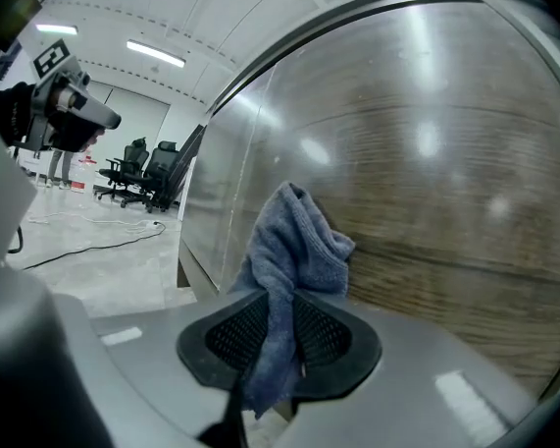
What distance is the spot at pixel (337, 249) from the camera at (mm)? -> 100 mm.
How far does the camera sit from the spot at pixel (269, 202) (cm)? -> 12.1 cm.
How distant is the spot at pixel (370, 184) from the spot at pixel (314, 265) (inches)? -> 2.6 in.
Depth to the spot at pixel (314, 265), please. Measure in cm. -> 10.1 cm.
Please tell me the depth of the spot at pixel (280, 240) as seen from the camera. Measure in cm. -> 11.2 cm.
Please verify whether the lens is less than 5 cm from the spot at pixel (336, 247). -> Nope.
